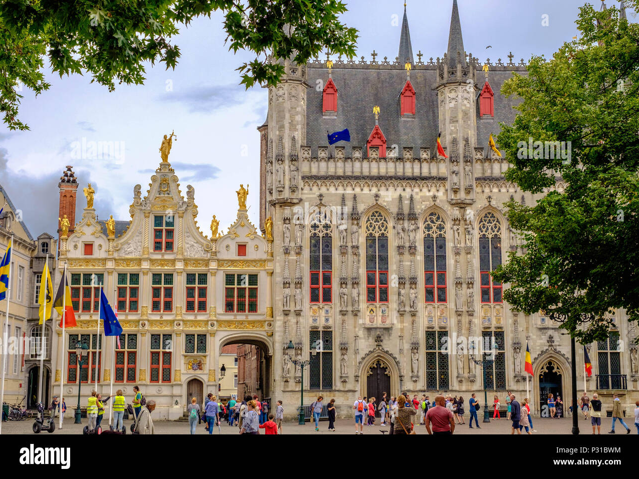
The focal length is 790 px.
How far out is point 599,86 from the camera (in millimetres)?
24757

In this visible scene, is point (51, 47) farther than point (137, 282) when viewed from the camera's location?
No

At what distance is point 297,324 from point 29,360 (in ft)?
64.9

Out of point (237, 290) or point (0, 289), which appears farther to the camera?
point (237, 290)

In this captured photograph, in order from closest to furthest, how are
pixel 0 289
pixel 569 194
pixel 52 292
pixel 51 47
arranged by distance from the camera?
pixel 51 47, pixel 569 194, pixel 0 289, pixel 52 292

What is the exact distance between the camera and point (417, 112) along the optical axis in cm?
5156

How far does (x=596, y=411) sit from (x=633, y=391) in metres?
20.0

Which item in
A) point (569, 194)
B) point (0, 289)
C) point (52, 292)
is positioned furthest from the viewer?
point (52, 292)

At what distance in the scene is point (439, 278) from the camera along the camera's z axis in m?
47.2

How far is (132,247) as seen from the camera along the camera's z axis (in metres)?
46.9

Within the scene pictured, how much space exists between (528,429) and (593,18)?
680 inches

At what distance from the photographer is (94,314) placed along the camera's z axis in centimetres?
4608

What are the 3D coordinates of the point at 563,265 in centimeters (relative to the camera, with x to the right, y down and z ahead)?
(725, 78, 2340)

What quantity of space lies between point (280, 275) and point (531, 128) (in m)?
23.8

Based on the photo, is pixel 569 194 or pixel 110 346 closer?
pixel 569 194

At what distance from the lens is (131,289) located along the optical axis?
46479 mm

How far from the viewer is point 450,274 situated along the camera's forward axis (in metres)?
47.1

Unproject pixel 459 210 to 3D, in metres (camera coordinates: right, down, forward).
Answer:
(8.51, -1.78, 47.77)

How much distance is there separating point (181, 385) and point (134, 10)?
3577 cm

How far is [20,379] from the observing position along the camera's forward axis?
167 ft

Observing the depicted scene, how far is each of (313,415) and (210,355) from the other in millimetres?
10383

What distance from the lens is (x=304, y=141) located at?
160 ft

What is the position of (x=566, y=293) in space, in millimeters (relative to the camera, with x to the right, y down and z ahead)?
(7777, 1715, 24836)
